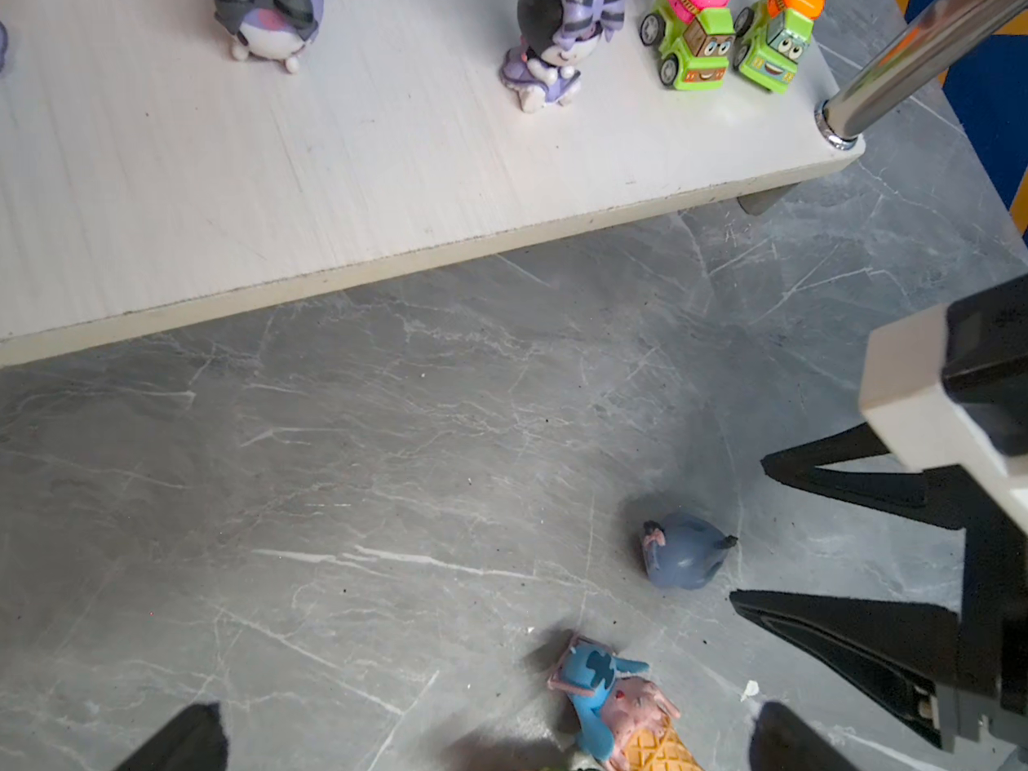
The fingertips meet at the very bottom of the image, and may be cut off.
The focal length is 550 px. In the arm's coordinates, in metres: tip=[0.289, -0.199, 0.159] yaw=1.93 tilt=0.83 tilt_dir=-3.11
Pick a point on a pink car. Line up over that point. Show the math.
Pink car: pixel (696, 22)
Where the gripper would land: (364, 663)
Error right in the picture ≈ 0.124 m
Error up in the picture ≈ 0.262 m
Picture right, in the arm's axes = (cos(yaw), sin(yaw)) = (cos(1.93), sin(1.93)) = (-0.352, 0.936)
Picture up, in the arm's axes = (-sin(yaw), cos(yaw)) = (-0.936, -0.352)
Move = error right × picture right + error up × picture up = 0.124 × (-0.352, 0.936) + 0.262 × (-0.936, -0.352) = (-0.289, 0.024) m
Goal = tip + move = (0.289, -0.199) + (-0.289, 0.024) = (0.000, -0.175) m
Length of the move = √((-0.289)² + 0.024²) = 0.290 m
Already lined up (within 0.02 m)? 0.290 ≥ 0.02, so no
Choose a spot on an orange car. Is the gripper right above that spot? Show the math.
Orange car: pixel (779, 26)
Where the gripper would land: (364, 663)
Error right in the picture ≈ 0.176 m
Error up in the picture ≈ 0.279 m
Picture right, in the arm's axes = (cos(yaw), sin(yaw)) = (cos(1.93), sin(1.93)) = (-0.352, 0.936)
Picture up, in the arm's axes = (-sin(yaw), cos(yaw)) = (-0.936, -0.352)
Move = error right × picture right + error up × picture up = 0.176 × (-0.352, 0.936) + 0.279 × (-0.936, -0.352) = (-0.323, 0.067) m
Goal = tip + move = (0.289, -0.199) + (-0.323, 0.067) = (-0.034, -0.132) m
Length of the move = √((-0.323)² + 0.067²) = 0.330 m
Lined up (within 0.02 m)? 0.330 ≥ 0.02, so no
